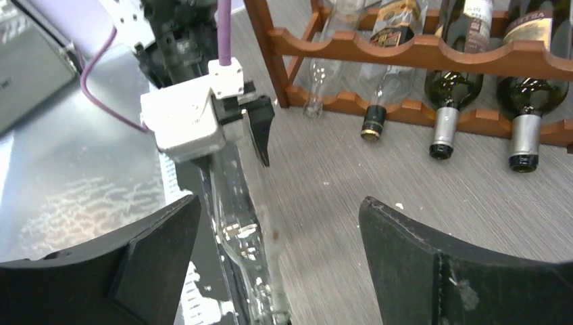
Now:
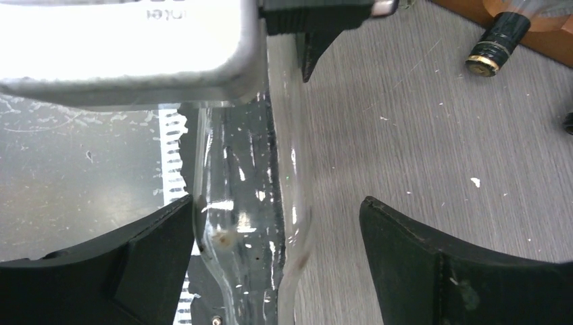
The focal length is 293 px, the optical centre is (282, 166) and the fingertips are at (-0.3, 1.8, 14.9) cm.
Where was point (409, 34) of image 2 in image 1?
[327, 131]
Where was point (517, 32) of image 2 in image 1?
[380, 114]
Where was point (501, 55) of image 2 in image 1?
[377, 126]
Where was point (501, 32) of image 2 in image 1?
[372, 115]
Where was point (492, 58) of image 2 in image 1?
[373, 129]
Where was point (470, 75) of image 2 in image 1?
[371, 143]
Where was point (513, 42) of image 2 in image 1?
[381, 119]
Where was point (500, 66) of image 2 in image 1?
[379, 132]
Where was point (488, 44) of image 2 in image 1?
[368, 122]
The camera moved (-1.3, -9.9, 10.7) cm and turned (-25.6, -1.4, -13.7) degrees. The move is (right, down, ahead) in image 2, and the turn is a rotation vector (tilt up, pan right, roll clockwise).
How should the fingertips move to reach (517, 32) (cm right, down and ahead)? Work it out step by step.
Same point in image 1: (380, 114)
Lens distortion: small
Corrected for the turn = (380, 114) rotated by (25.6, 1.4, 13.7) degrees = (436, -10)
Parallax in x = 436 - 517 = -81 px
Pixels from centre = 436 - 282 = 154 px
Depth = (focal length * move right - pixels from centre * move ahead) / parallax = (293 * (-1.3) - 154 * 10.7) / (-81) = (-380.9 - 1647.8) / (-81) = -2028.7 / (-81) = 25.0 cm
Right of the camera ~ 20.2 cm
Down from the camera ~ -11.6 cm
Offset = (right, down, depth) - fingertips = (20.2, -11.6, 25.0) - (-0.3, 1.8, 14.9) = (20.5, -13.4, 10.1) cm
If I closed now, would that point be between the fingertips? no
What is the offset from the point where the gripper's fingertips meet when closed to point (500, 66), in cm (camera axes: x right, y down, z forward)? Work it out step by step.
Same point in image 1: (379, 132)
Lens distortion: small
Corrected for the turn = (379, 132) rotated by (25.6, 1.4, 13.7) degrees = (426, 13)
Parallax in x = 426 - 500 = -74 px
Pixels from centre = 426 - 282 = 144 px
Depth = (focal length * move right - pixels from centre * move ahead) / parallax = (293 * (-1.3) - 144 * 10.7) / (-74) = (-380.9 - 1540.8) / (-74) = -1921.7 / (-74) = 26.0 cm
Right of the camera ~ 19.6 cm
Down from the camera ~ -9.0 cm
Offset = (right, down, depth) - fingertips = (19.6, -9.0, 26.0) - (-0.3, 1.8, 14.9) = (19.9, -10.8, 11.1) cm
If I closed now, would that point be between the fingertips? no
